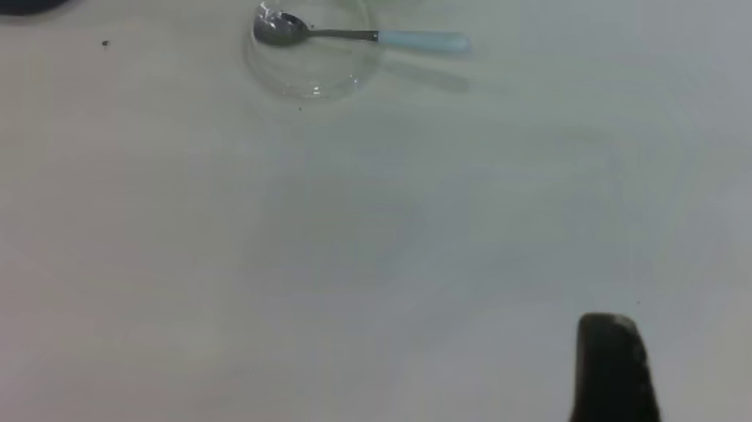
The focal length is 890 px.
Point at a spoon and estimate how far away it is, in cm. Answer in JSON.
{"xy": [274, 28], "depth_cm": 57.0}
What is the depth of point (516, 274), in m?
0.491
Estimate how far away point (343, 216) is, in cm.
50.5
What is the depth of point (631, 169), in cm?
53.1
